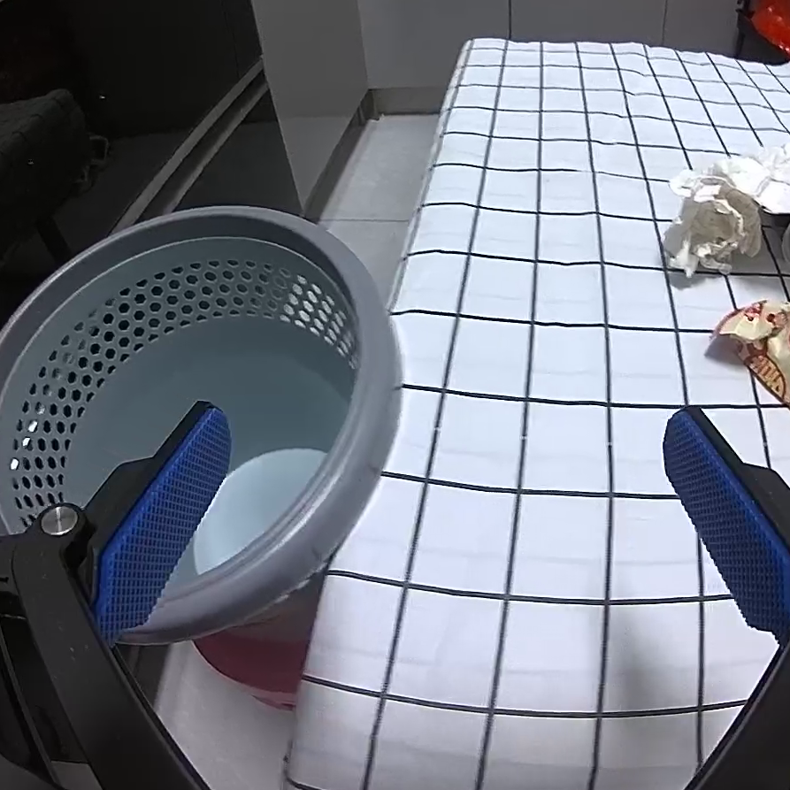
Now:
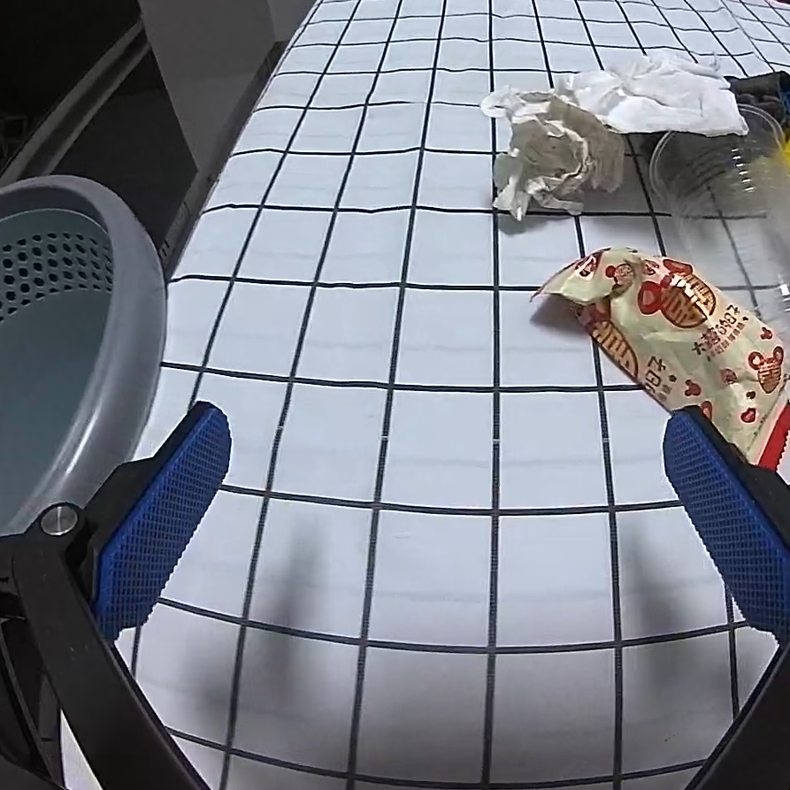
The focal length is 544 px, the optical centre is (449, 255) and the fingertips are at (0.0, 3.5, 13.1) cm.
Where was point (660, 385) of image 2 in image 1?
out of view
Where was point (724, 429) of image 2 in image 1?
out of view
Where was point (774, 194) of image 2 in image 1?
out of view
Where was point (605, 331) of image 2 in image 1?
[761, 363]
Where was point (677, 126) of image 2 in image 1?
out of view
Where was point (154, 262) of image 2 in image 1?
[379, 295]
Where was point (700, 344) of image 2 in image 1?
out of view
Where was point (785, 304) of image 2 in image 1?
out of view
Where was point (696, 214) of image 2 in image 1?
out of view
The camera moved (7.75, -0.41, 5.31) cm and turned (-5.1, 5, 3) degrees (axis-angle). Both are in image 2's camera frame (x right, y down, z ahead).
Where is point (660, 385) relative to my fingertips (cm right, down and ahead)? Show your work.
In image 1: out of view, so can't triangulate
Estimated depth ≈ 18.1 cm
Right of the camera ≈ 7.6 cm
Down from the camera ≈ 4.6 cm
From the fingertips = (right, down, depth) - fingertips = (7.6, 4.6, 18.1) - (0.0, 3.5, 13.1) = (7.6, 1.1, 5.0) cm
If I closed now, would that point be between the fingertips? no
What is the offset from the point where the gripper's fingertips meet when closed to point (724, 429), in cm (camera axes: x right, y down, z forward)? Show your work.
In image 1: out of view, so can't triangulate
Estimated depth ≈ 15.4 cm
Right of the camera ≈ 8.9 cm
Down from the camera ≈ 5.6 cm
From the fingertips = (right, down, depth) - fingertips = (8.9, 5.6, 15.4) - (0.0, 3.5, 13.1) = (8.9, 2.1, 2.3) cm
If I closed now, would that point be between the fingertips? no
